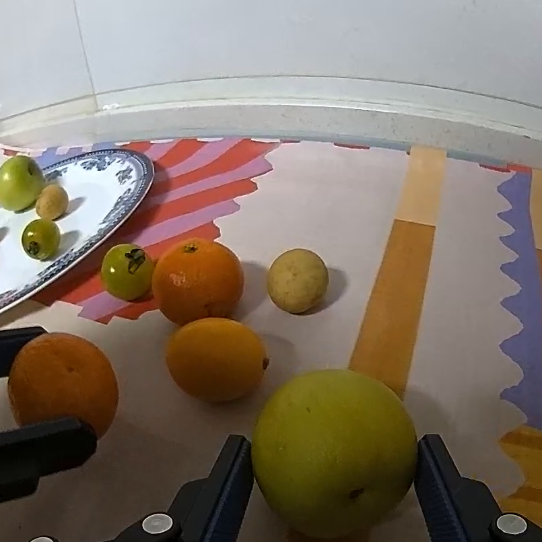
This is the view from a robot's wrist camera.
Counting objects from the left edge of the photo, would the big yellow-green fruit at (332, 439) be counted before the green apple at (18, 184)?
no
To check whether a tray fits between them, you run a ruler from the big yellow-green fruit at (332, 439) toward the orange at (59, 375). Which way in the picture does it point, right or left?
left
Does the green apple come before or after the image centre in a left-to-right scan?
before
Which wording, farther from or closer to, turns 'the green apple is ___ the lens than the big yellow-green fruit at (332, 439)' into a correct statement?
farther from
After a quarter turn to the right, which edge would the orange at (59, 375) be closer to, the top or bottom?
top
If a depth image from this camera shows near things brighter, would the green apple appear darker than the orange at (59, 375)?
yes
